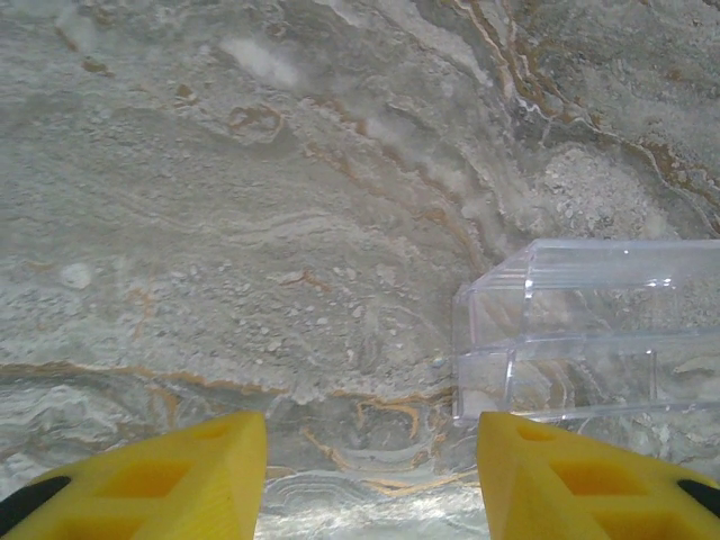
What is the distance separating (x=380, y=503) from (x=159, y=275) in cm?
13.9

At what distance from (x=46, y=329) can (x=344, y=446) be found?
0.131 metres

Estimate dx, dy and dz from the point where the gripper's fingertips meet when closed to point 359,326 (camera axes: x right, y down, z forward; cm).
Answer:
(-0.4, -1.0, 10.1)

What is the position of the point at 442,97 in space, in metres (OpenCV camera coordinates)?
(0.034, -0.077, 0.195)

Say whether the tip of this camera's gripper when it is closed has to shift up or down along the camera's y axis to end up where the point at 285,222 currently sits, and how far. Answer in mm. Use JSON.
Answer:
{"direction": "up", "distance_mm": 55}

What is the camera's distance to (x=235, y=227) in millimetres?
183

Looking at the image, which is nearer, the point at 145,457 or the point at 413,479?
the point at 145,457

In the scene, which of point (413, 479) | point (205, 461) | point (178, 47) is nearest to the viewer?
point (205, 461)

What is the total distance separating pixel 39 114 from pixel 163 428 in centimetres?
13.3

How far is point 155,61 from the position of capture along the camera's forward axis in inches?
6.88

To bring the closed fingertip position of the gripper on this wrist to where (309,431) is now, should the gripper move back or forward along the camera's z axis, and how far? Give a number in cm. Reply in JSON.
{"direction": "forward", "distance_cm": 9.9}

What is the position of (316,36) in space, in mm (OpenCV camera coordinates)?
(-21, -99, 185)

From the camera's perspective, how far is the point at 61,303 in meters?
0.173

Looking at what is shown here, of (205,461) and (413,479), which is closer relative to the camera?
(205,461)

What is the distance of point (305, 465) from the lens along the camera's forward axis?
192 millimetres

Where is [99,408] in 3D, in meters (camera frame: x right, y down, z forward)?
(-0.108, 0.056, 0.177)

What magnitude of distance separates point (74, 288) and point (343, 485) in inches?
5.50

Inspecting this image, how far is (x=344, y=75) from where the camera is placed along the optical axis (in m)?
0.188

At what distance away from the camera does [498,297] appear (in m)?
0.201

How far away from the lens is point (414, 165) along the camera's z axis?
0.639ft

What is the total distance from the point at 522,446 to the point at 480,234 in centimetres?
13.8

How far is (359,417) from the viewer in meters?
0.195

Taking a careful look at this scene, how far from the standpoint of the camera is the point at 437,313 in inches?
7.85

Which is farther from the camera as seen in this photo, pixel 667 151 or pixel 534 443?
pixel 667 151

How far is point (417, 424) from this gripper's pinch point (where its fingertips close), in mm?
115

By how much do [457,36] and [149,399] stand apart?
0.205 metres

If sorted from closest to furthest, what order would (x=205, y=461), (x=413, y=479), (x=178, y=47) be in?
(x=205, y=461)
(x=178, y=47)
(x=413, y=479)
